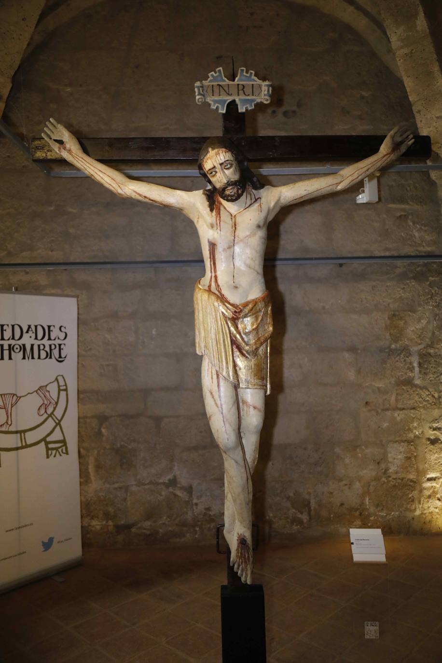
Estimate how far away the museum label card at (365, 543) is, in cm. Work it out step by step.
Edges: (350, 546), (385, 546)
Physical size: about 21.5 cm
Size in pixels = 385 - 350 = 35 px
Focal length: about 470 px
Distance = focal length * physical size / size in pixels = 470 * 21.5 / 35 = 288.7 cm
